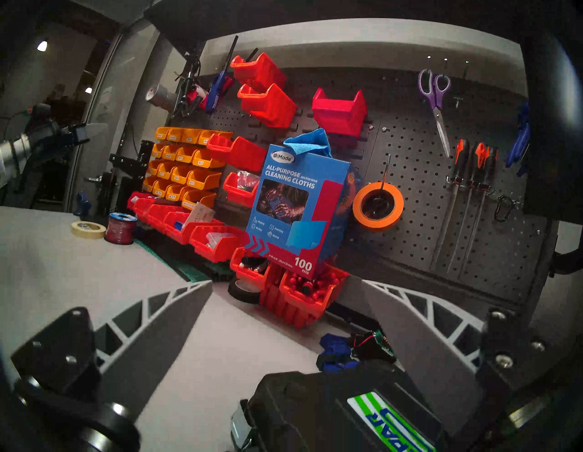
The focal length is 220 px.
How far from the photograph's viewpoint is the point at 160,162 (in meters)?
0.899

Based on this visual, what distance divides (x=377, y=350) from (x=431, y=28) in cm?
99.0

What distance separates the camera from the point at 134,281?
498mm

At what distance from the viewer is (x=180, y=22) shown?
742 mm

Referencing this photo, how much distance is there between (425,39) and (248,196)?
0.780 metres

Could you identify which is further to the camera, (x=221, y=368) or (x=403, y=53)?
(x=403, y=53)

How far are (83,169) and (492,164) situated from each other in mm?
2435

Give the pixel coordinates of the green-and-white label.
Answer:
[389, 419]

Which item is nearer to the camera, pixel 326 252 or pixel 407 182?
pixel 326 252

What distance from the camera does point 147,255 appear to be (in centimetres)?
66.9

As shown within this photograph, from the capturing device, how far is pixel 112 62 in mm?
1542

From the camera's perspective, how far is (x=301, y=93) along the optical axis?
670 millimetres

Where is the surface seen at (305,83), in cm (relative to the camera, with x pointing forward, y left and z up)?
(66.7, -5.5, 44.6)

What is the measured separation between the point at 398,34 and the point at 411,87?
31.7cm

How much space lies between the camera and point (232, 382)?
30.9cm

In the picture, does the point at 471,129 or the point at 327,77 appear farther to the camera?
the point at 327,77

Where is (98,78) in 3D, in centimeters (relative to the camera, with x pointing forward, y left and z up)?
(159.2, 173.4, 133.5)

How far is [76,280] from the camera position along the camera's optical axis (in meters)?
0.396
